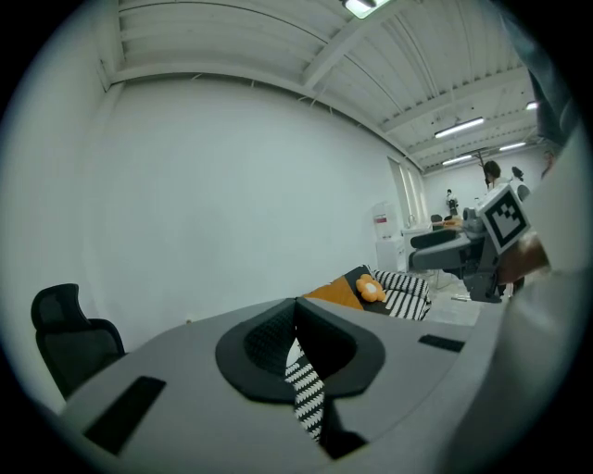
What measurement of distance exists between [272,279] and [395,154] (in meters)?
3.94

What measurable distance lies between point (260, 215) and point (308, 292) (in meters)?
0.72

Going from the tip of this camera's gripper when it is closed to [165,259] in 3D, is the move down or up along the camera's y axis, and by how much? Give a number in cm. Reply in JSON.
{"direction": "down", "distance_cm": 9.8}

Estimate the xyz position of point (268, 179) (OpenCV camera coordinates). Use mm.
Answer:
(-199, -420, 1018)

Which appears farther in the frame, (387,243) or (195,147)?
(387,243)

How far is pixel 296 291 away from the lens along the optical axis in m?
1.05

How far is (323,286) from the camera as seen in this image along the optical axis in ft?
3.39

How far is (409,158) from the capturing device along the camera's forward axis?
11.338ft

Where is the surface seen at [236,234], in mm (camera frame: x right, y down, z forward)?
(-375, 5, 873)

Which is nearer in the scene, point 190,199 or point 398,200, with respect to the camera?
point 190,199

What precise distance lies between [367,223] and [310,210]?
0.89 m

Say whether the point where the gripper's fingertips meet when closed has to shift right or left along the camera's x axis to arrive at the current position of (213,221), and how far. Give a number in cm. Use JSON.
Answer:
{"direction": "left", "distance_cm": 51.4}

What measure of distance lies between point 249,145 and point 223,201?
1.643 ft

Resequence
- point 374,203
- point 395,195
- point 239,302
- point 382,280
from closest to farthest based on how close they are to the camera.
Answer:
point 239,302, point 382,280, point 374,203, point 395,195

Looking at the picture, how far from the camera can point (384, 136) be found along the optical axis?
2.16 metres

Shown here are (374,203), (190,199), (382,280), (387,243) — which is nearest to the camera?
(190,199)

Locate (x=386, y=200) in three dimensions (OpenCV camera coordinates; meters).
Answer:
(1.525, -0.554, 2.029)

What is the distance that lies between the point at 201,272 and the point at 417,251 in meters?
0.96

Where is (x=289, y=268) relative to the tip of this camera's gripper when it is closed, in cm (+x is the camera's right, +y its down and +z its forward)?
(-4.4, 21.2, 92.9)

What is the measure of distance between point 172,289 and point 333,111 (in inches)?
103.84

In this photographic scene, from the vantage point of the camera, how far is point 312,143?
1.29 m

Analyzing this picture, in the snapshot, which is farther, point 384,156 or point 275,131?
point 384,156

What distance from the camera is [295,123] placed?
1209 millimetres

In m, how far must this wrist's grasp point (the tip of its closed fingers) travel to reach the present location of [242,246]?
0.85

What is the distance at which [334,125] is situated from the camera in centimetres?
155.3

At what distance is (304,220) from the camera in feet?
3.77

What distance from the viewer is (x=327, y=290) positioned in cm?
100.9
